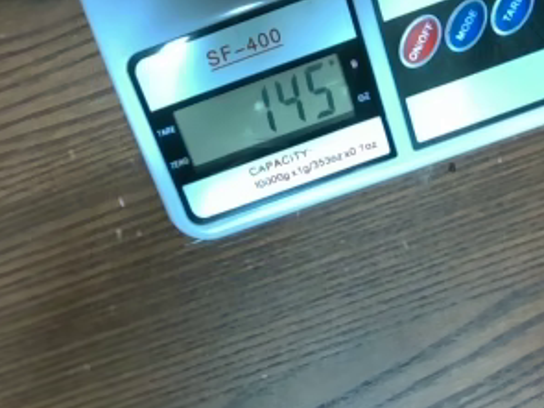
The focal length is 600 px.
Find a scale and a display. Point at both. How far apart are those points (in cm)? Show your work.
Scale: at (347, 41), depth ≈ 17.7 cm
Display: at (290, 104), depth ≈ 18.1 cm
Gap in the image plane ≈ 2.4 cm
Depth gap = 18.1 - 17.7 = 0.4 cm
Straight-line distance = √(gap in the image plane² + depth gap²) = √(2.4² + 0.4²) = 2.4 cm
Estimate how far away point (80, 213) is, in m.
0.20
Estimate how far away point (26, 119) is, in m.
0.20
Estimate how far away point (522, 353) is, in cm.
21.7
